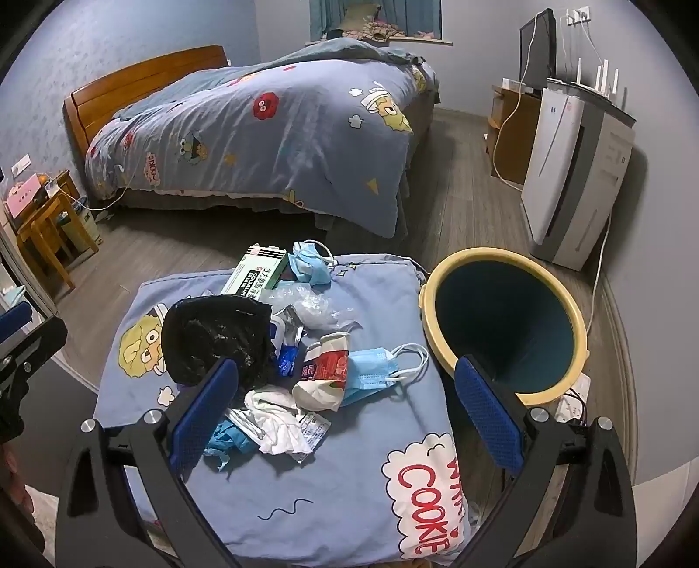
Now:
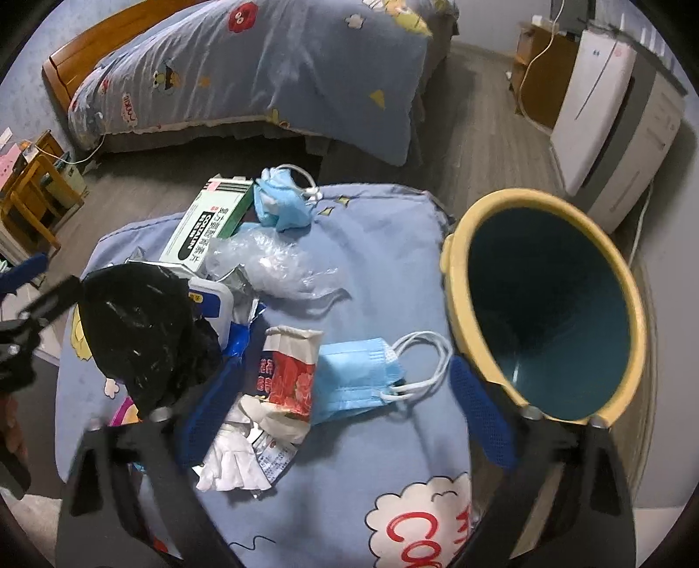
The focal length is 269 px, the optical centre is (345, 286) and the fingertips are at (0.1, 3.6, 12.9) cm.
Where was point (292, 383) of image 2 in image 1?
[333, 366]
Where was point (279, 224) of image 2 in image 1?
[311, 281]
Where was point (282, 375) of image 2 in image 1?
[325, 365]
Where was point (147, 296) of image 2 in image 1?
[231, 318]
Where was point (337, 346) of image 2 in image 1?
[356, 352]
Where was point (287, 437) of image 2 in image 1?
[329, 404]
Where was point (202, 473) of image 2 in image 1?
[263, 441]
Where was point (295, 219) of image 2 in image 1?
[321, 278]
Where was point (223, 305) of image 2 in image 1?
[278, 331]
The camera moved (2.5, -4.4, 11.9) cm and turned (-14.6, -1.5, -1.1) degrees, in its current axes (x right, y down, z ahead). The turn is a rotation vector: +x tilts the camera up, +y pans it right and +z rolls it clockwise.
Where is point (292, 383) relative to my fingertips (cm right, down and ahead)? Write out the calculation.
Match in image 1: (333, 366)
Lens distortion: small
Without the rotation = (333, 366) rotated by (14.6, 1.5, 1.1) degrees = (340, 295)
Shift in y = 295 - 383 = -88 px
Pixels from centre = 295 - 286 = 9 px
Depth = (focal length * move down - pixels from centre * move ahead) / shift = (269 * (-4.4) - 9 * 11.9) / (-88) = (-1183.6 - 107.1) / (-88) = -1290.7 / (-88) = 14.7 cm
Right of the camera ≈ -3.1 cm
Down from the camera ≈ 5.7 cm
Offset = (right, down, depth) - fingertips = (-3.1, 5.7, 14.7) - (0.1, 3.6, 12.9) = (-3.2, 2.1, 1.8) cm
Would the fingertips close on that exact spot? no
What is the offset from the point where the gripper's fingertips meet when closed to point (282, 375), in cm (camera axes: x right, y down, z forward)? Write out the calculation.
Match in image 1: (325, 365)
Lens distortion: small
Without the rotation = (325, 365) rotated by (14.6, 1.5, 1.1) degrees = (332, 294)
Shift in y = 294 - 375 = -81 px
Pixels from centre = 294 - 286 = 8 px
Depth = (focal length * move down - pixels from centre * move ahead) / shift = (269 * (-4.4) - 8 * 11.9) / (-81) = (-1183.6 - 95.2) / (-81) = -1278.8 / (-81) = 15.8 cm
Right of the camera ≈ -3.9 cm
Down from the camera ≈ 5.6 cm
Offset = (right, down, depth) - fingertips = (-3.9, 5.6, 15.8) - (0.1, 3.6, 12.9) = (-4.0, 2.0, 2.9) cm
Would the fingertips close on that exact spot? no
